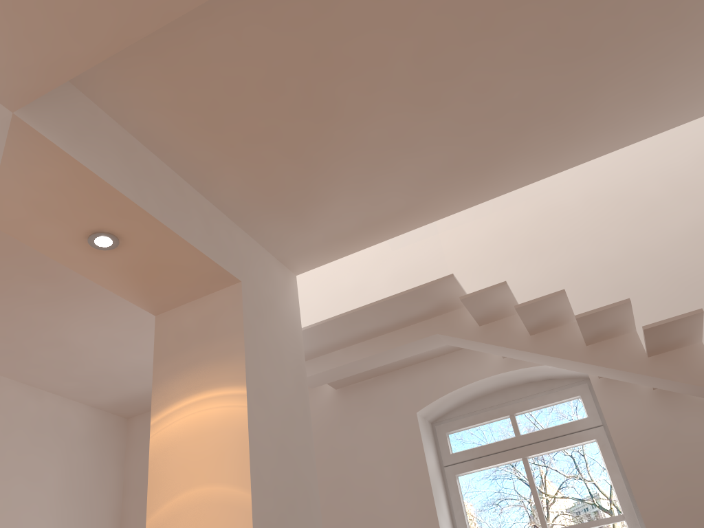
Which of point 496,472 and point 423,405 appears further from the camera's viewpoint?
point 496,472

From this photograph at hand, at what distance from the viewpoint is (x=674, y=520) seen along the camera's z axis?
12.2 ft

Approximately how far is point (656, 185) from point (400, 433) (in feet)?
9.09

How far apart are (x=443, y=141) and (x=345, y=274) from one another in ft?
8.16

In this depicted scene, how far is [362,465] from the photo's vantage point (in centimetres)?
476

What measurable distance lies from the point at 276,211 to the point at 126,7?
68.8 inches

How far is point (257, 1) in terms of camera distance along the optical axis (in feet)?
8.30

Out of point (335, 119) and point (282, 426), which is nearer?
point (335, 119)

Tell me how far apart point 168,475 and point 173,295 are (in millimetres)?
1003

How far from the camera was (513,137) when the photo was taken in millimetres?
3428

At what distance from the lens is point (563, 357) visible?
12.4 ft

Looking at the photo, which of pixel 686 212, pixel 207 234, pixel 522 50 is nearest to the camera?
pixel 522 50

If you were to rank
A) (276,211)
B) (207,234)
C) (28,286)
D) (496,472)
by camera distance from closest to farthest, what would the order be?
1. (207,234)
2. (276,211)
3. (28,286)
4. (496,472)

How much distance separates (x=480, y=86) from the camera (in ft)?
10.1

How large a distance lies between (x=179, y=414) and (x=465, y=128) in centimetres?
220

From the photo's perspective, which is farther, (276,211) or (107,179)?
(276,211)

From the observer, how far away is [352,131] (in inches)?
127

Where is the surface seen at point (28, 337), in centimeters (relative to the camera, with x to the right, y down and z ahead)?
(-239, 55, 451)

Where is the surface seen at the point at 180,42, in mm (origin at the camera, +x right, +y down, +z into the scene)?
(-743, -960, 2640)

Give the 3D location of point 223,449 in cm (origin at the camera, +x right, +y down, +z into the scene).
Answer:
(-65, 93, 307)

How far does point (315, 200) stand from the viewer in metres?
3.65

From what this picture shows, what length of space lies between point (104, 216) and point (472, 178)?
6.83 feet

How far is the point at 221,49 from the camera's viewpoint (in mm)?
2697
